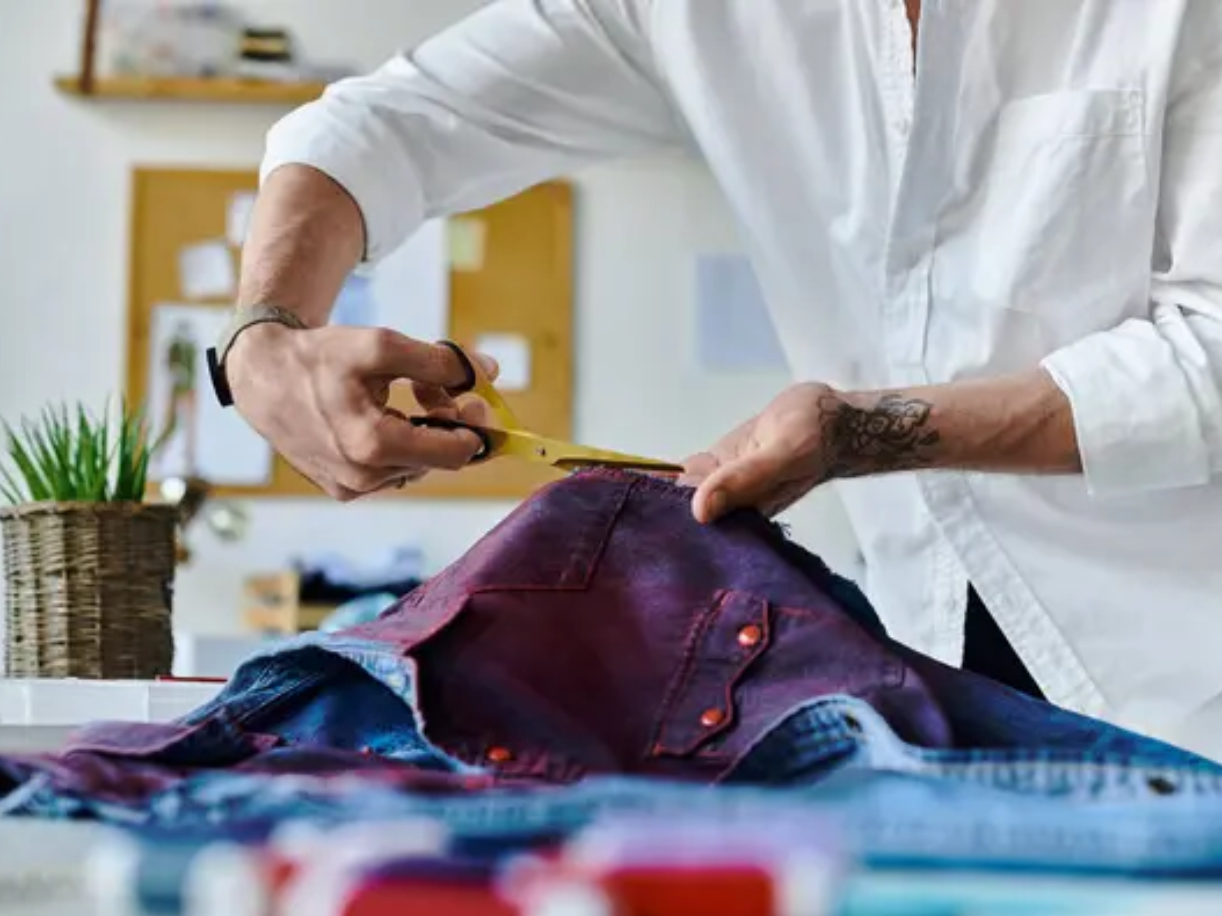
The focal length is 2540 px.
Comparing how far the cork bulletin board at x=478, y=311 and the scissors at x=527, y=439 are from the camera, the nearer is the scissors.
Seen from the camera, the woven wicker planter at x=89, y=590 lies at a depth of 191 cm.
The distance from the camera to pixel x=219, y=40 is 380 cm.
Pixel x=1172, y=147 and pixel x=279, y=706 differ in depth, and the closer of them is pixel x=279, y=706.
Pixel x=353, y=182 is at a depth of 179 cm.
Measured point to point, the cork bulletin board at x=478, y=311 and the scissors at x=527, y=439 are 234 cm apart.
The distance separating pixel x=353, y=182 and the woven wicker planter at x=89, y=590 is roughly 38 cm.
